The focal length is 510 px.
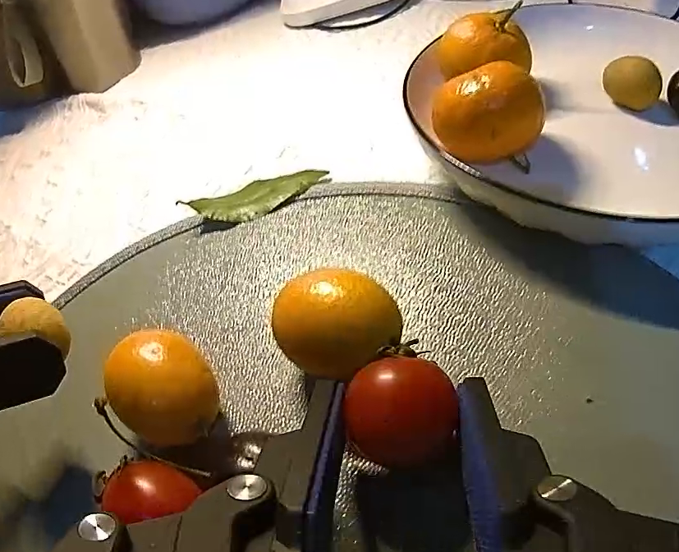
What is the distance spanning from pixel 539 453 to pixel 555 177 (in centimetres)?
12.5

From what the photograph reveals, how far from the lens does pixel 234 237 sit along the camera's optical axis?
8.02 inches

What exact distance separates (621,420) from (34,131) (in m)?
0.421

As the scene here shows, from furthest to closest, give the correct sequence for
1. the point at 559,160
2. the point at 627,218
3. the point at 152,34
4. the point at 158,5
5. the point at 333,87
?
the point at 152,34 > the point at 158,5 > the point at 333,87 > the point at 559,160 > the point at 627,218

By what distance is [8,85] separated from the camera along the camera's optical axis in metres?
0.358

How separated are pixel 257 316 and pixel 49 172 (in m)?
0.216

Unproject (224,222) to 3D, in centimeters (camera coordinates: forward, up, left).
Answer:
(21.2, 2.3, 4.9)

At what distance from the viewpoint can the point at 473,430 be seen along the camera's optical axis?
95 millimetres

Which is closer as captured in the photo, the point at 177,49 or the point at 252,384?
the point at 252,384

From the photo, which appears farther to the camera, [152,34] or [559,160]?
[152,34]

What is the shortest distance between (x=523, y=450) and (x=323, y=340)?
61mm

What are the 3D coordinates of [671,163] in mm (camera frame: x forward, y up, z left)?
(170, 46, -134)

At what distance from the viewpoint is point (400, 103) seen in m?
0.247

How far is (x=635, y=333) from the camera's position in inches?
5.24

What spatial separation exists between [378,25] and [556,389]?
0.285 meters

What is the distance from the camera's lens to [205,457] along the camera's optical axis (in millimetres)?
143

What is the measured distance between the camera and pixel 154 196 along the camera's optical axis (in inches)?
9.47

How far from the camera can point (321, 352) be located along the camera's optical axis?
0.133 m

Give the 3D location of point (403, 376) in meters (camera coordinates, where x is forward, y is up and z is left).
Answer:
(0.112, -0.023, -0.014)

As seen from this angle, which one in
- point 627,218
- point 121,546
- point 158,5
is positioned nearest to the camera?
point 121,546

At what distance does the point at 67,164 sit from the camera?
28.9cm

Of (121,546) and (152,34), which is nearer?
(121,546)

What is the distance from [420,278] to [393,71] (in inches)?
6.18
